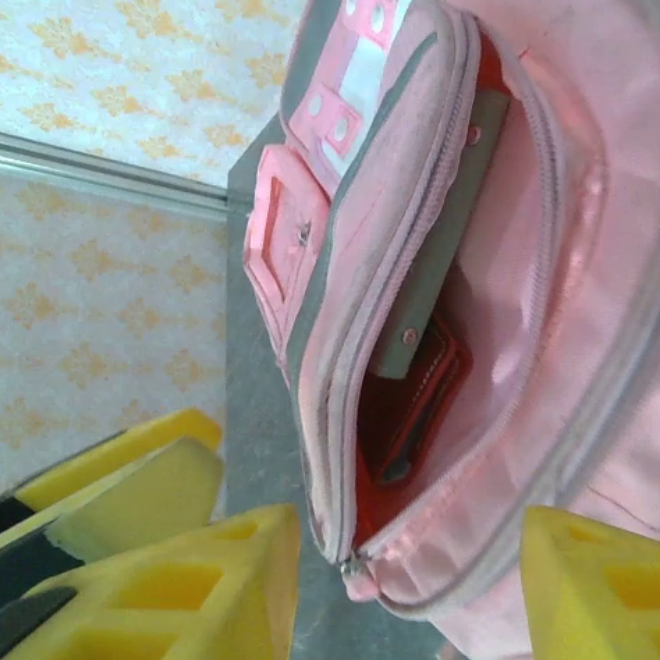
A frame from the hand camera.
Q1. For the side pocket located at (288,216) to reach the pale zipper located at (561,476), which vertical direction in the image does it need to move?
a: up
b: down
A1. b: down

Q2. As seen in the picture, which way should the gripper move horizontally to make room between itself and the pale zipper located at (561,476)?
a: left
b: right
A2. a: left

Q3. In this image, would the pale zipper located at (561,476) be right or left of the side pocket located at (288,216)?
a: left
b: right
A3. b: right

Q4. The side pocket located at (288,216) stays put while the pale zipper located at (561,476) is moved to it. Is that move closer to the camera or farther from the camera?
a: farther
b: closer
A4. a: farther

